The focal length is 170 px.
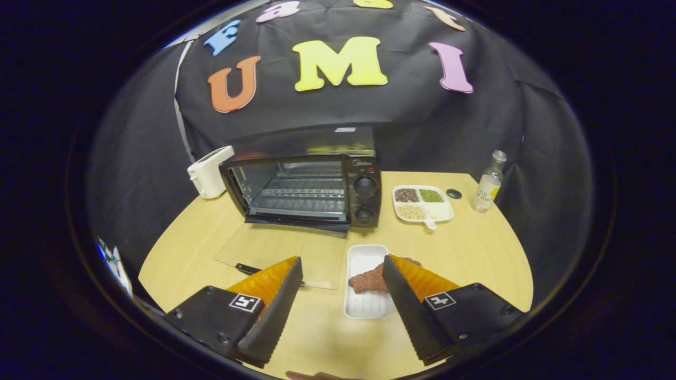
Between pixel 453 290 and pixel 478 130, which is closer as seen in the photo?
pixel 453 290

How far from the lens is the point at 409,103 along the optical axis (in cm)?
51.1

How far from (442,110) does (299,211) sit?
0.648 m

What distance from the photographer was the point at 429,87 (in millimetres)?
448

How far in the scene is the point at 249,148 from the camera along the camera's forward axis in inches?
14.75

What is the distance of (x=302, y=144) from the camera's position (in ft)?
1.063

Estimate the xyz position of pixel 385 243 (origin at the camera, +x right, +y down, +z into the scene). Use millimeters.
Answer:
(89, 120, 329)

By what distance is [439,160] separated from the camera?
63.0 cm

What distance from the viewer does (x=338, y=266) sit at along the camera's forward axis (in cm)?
29.4

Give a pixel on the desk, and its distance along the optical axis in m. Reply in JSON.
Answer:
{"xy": [475, 253], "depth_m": 0.261}

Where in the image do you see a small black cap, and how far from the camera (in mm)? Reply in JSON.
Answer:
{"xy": [453, 193], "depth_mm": 437}

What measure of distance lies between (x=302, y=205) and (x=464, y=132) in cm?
69.4

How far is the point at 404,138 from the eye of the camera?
0.597m

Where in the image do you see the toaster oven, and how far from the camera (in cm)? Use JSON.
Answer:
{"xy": [309, 190], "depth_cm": 46.2}

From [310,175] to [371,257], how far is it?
0.343 m

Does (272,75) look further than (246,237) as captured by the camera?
Yes

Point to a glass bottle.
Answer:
[488, 182]

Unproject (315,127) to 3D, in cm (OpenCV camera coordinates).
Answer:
(-10.6, -28.9, 61.3)

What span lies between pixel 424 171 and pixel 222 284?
821 mm

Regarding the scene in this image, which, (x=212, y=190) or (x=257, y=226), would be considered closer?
(x=257, y=226)

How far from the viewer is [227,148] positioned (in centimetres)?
56.3

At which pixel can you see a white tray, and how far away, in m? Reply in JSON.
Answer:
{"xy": [364, 309], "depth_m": 0.204}

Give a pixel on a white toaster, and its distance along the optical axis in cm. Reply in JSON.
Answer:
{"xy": [210, 171], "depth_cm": 47.5}
